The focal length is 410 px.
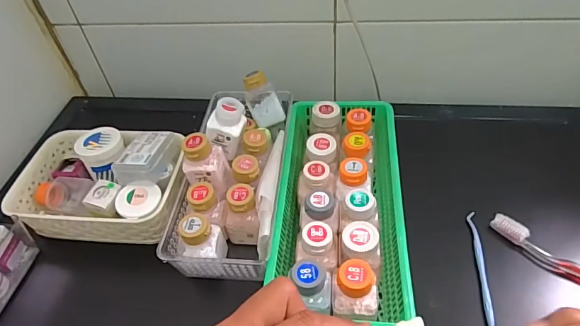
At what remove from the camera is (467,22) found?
0.57 metres

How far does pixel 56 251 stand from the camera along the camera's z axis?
1.620ft

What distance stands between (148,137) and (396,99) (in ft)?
1.22

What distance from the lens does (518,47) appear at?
1.877 feet

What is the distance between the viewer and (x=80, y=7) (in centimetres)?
63.5

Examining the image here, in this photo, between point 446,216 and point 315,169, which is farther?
point 446,216

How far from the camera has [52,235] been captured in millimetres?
488

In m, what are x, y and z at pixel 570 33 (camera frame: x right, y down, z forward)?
(0.381, -0.176, 0.556)

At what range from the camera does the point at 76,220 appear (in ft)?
1.50

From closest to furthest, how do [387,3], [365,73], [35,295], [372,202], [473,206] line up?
1. [372,202]
2. [35,295]
3. [473,206]
4. [365,73]
5. [387,3]

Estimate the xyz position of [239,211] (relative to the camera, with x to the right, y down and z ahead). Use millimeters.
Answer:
(-52, 50, 420)

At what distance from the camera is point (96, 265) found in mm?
533

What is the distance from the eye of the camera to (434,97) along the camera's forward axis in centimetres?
62.5

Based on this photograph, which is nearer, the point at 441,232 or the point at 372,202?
the point at 372,202

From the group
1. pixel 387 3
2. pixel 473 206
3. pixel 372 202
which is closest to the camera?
pixel 372 202

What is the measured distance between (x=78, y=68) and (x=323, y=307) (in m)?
0.62

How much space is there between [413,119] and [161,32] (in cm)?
47.2

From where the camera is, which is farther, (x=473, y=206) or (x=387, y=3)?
(x=387, y=3)

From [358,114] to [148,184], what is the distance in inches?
10.36

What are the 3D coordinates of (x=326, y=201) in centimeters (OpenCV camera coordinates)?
(3.7, 3.9, 40.9)

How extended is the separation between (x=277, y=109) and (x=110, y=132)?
0.21 metres

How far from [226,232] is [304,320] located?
244 mm

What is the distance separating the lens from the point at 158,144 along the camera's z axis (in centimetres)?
48.6
